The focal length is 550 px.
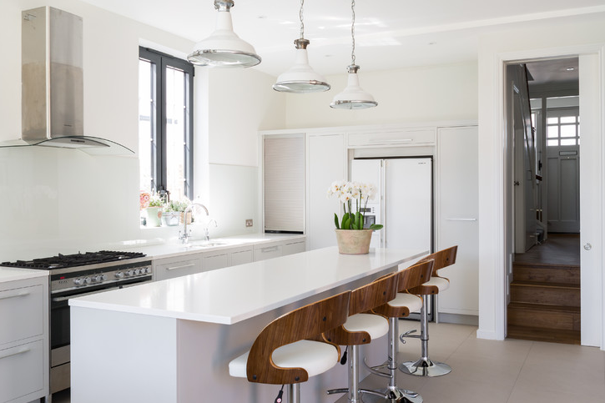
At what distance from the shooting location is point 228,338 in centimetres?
256

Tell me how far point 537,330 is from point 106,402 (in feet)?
13.9

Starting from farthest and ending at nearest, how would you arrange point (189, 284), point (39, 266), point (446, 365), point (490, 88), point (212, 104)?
point (212, 104) → point (490, 88) → point (446, 365) → point (39, 266) → point (189, 284)

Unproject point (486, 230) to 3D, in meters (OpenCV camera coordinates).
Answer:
(1.69, 0.27, 4.95)

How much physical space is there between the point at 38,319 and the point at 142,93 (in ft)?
8.38

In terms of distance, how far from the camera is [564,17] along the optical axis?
181 inches

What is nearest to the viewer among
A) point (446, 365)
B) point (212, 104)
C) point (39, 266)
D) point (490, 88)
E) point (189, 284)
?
point (189, 284)

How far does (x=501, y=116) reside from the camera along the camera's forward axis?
4.95m

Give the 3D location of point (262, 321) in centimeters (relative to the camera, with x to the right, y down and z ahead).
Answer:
(-21, 62, 287)

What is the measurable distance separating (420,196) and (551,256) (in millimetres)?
2131

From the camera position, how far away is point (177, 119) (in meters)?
5.70

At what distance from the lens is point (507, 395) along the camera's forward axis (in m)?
3.57

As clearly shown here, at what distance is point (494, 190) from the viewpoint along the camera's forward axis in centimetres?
491

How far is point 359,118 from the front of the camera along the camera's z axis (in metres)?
6.61

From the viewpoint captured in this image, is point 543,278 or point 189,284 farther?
point 543,278

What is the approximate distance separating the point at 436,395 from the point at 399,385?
308mm

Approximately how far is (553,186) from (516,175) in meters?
4.06

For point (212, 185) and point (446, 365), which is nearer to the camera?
point (446, 365)

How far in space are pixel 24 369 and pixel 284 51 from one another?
12.5ft

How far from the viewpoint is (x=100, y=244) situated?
4.56 meters

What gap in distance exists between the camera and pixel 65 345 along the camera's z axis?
3622mm

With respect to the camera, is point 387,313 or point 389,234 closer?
point 387,313

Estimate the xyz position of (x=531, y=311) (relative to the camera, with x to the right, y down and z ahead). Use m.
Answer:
(2.28, 1.09, 5.34)
